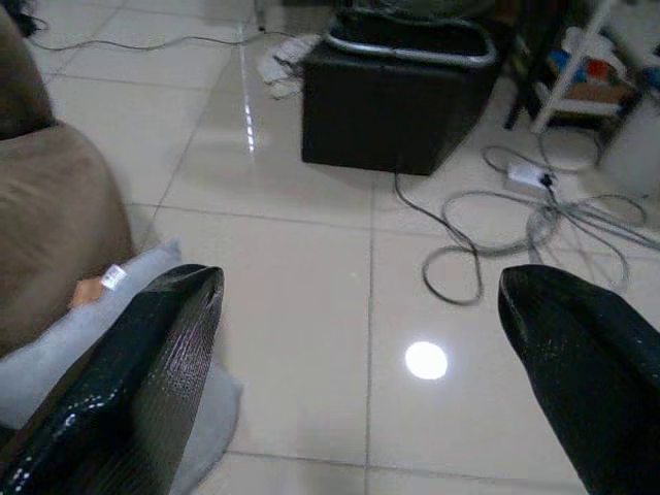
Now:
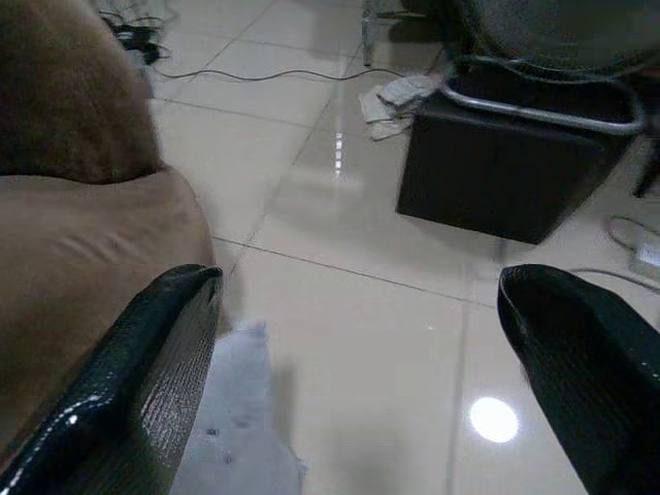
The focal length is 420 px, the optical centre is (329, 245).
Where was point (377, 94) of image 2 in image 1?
[273, 55]
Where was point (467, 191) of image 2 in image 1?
[361, 132]
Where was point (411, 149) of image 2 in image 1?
[306, 96]
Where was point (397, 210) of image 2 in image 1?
[303, 159]
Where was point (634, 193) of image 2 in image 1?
[504, 126]
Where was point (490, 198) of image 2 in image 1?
[382, 136]
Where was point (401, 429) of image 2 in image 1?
[323, 342]
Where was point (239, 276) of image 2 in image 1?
[156, 234]
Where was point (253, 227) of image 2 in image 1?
[164, 188]
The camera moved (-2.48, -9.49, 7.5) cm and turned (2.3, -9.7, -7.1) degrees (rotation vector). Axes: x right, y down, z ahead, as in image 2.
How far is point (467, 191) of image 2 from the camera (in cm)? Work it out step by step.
Same point in image 1: (361, 132)
Lens distortion: small
With the camera's turn undone = (361, 132) rotated by (-2.3, 9.7, 7.1) degrees = (446, 156)
Shift in y = 156 − 191 = -35 px
Pixels from centre = 156 − 245 = -89 px
Depth = (focal length × move down − pixels from centre × move ahead) ÷ shift = (420 × (-9.49) − (-89) × 7.5) ÷ (-35) = (-3985.8 − (-667.5)) ÷ (-35) = -3318.3 ÷ (-35) = 94.8 cm
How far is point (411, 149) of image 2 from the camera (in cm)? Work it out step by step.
Same point in image 1: (306, 96)
Lens distortion: small
With the camera's turn undone = (306, 96) rotated by (-2.3, 9.7, 7.1) degrees = (395, 116)
Shift in y = 116 − 149 = -33 px
Pixels from centre = 116 − 245 = -129 px
Depth = (focal length × move down − pixels from centre × move ahead) ÷ shift = (420 × (-9.49) − (-129) × 7.5) ÷ (-33) = (-3985.8 − (-967.5)) ÷ (-33) = -3018.3 ÷ (-33) = 91.5 cm
